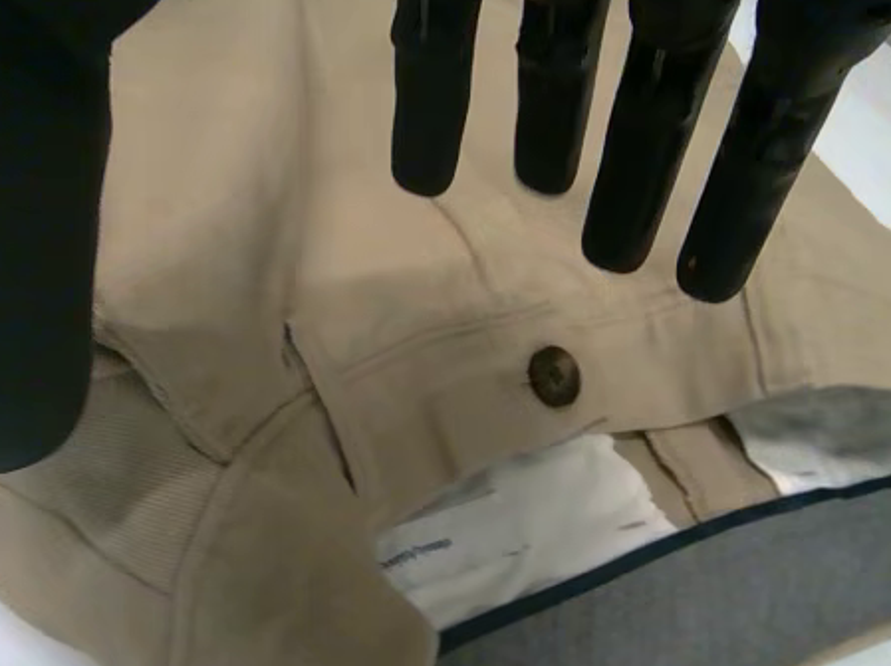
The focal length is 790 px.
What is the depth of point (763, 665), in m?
0.21
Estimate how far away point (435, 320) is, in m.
0.24
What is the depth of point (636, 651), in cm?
20.1
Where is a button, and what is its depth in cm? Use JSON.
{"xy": [556, 377], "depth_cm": 23.9}
